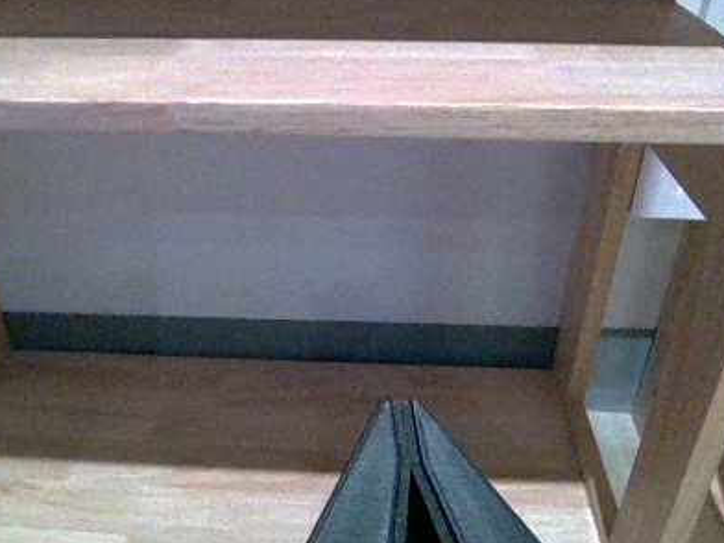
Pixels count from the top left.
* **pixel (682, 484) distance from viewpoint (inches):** 19.6
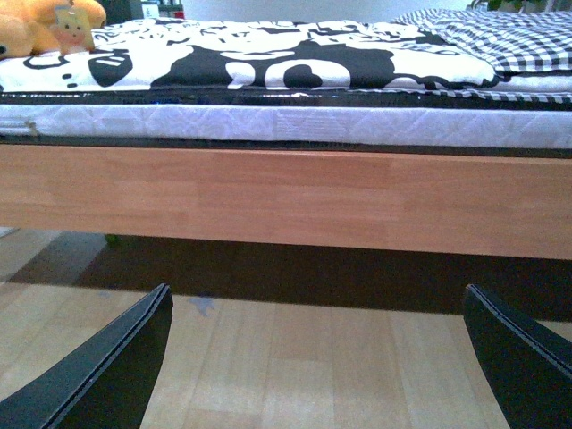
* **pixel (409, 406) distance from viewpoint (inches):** 24.4
